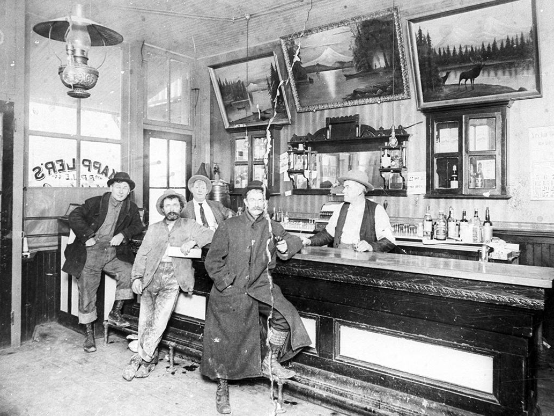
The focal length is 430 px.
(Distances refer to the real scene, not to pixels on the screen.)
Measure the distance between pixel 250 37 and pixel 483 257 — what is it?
177 inches

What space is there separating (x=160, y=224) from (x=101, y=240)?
3.27ft

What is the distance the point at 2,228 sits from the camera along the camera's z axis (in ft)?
12.9

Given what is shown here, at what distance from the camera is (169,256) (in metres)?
3.41

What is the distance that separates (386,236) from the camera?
3757mm

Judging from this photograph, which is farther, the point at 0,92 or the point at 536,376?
the point at 0,92

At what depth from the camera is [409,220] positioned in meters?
5.17

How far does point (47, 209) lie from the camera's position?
4.78 m

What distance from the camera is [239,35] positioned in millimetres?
6040

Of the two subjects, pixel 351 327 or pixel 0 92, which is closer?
pixel 351 327

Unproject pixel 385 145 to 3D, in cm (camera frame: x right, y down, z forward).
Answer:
(134, -77, 525)

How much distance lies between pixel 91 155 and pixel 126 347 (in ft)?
7.94

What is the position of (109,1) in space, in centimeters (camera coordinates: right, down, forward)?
(-190, -235, 488)

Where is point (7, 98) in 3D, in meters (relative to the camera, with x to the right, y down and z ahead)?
(-2.47, -1.00, 3.94)

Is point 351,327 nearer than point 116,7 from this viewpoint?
Yes

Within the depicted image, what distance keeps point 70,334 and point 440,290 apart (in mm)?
3757

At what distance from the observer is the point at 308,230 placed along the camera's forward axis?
564 centimetres

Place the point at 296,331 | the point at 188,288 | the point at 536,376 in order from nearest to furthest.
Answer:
the point at 536,376 < the point at 296,331 < the point at 188,288

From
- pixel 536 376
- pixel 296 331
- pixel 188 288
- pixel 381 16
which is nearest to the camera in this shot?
pixel 536 376

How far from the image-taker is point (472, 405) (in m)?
2.23

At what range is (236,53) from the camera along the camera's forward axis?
21.3ft

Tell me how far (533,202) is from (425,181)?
115 centimetres

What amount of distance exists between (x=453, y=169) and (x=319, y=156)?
1.80 meters
